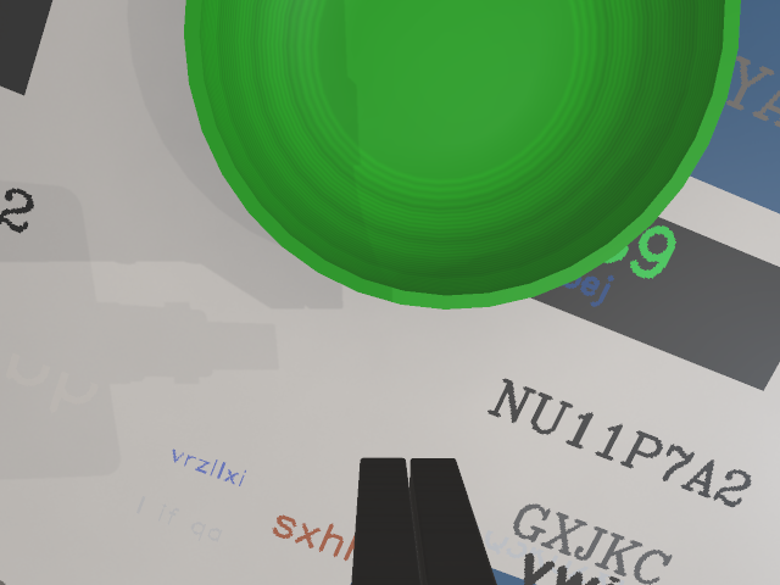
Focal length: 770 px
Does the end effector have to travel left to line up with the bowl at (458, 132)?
No.
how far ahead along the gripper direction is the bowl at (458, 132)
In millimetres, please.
61 mm.
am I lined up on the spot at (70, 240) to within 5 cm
No.
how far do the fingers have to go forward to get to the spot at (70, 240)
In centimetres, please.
6.1 cm.
